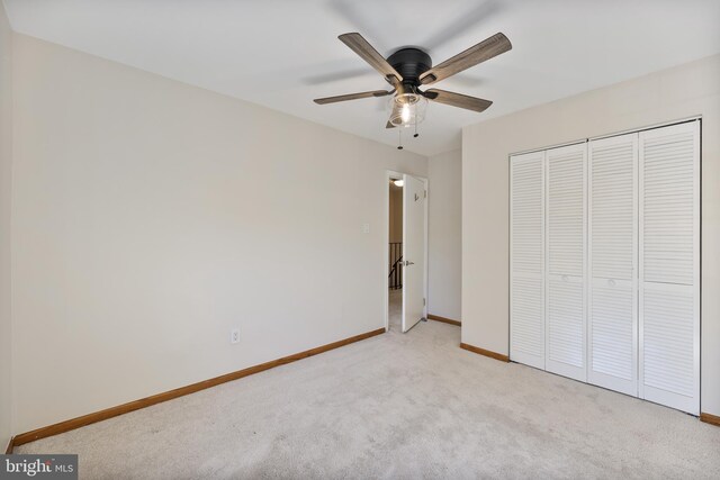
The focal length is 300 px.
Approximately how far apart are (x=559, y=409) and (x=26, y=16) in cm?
408

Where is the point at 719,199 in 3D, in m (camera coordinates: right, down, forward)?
(2.36, -0.27, 1.97)

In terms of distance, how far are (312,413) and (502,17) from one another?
8.85 ft

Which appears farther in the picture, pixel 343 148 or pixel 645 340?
pixel 343 148

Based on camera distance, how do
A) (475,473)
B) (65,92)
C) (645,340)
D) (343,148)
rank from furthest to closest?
(343,148), (645,340), (65,92), (475,473)

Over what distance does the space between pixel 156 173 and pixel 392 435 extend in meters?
2.43

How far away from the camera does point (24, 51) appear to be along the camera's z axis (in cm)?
177

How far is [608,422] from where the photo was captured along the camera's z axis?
6.54ft

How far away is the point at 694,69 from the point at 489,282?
2133 millimetres

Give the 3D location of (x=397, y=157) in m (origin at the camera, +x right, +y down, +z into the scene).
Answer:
(0.51, -1.10, 4.02)

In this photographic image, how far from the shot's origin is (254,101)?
105 inches

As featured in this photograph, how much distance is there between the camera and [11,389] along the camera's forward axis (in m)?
1.74

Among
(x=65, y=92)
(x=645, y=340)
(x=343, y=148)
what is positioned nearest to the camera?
(x=65, y=92)

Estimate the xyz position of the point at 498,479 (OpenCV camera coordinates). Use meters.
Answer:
(0.71, 1.22, 1.53)

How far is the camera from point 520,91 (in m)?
2.46

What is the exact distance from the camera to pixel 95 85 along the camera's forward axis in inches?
77.9

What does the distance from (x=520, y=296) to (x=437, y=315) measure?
1657 mm

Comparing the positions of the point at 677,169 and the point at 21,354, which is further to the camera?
the point at 677,169

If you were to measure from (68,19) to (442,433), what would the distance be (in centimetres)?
326

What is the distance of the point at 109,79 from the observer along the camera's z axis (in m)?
2.03

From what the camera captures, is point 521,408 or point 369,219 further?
point 369,219

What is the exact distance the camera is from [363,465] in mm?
1625

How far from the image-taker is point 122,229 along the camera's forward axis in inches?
81.7
